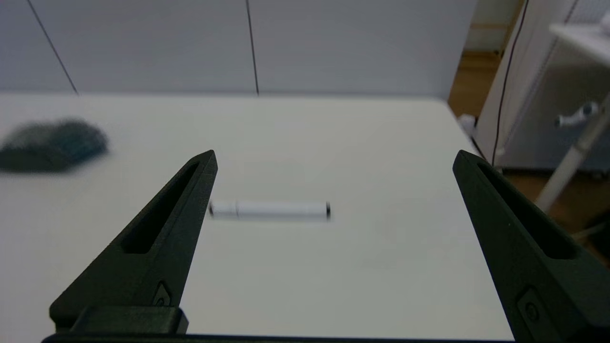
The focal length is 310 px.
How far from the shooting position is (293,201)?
41.4cm

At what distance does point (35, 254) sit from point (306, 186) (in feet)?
1.074

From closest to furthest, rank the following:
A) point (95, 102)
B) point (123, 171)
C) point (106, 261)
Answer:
point (106, 261), point (123, 171), point (95, 102)

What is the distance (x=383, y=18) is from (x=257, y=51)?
0.800ft

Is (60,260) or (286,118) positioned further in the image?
(286,118)

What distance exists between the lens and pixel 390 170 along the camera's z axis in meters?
0.469

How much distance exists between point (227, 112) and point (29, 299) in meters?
0.417

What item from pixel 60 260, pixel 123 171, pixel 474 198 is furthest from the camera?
pixel 123 171

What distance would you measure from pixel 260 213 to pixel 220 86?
0.378 m

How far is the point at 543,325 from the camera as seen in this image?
75mm

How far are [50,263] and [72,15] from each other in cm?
49.2

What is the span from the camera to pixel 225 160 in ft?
1.604

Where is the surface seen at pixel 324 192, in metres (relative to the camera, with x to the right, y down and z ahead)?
(0.026, 0.027, 0.429)

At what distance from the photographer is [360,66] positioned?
614 mm

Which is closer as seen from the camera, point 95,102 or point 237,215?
point 237,215

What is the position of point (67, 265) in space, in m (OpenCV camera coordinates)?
(-0.259, 0.100, 0.332)

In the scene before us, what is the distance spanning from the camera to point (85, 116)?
0.604 m

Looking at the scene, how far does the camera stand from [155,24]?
0.581 m

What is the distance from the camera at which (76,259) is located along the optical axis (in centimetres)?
33.9

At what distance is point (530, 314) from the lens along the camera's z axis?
7.9 centimetres

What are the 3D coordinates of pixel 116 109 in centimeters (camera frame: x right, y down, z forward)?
(-38.8, -13.2, 62.8)

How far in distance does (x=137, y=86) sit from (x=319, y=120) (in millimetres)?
408

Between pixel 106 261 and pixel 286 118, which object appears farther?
pixel 286 118
